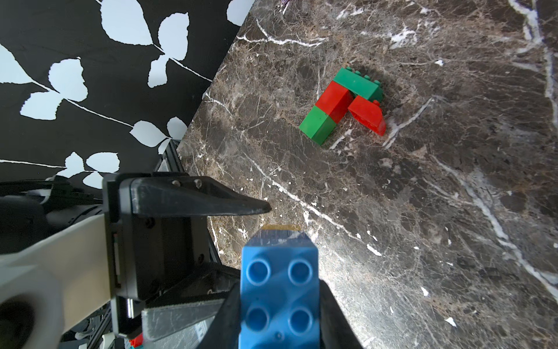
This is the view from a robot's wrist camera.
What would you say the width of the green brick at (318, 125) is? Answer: I'd put it at 4.3 cm.
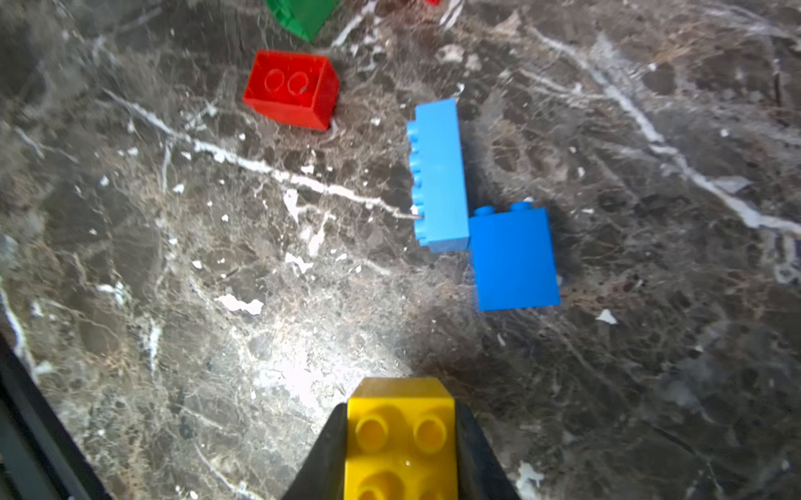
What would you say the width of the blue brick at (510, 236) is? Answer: I'd put it at 3.3 cm.
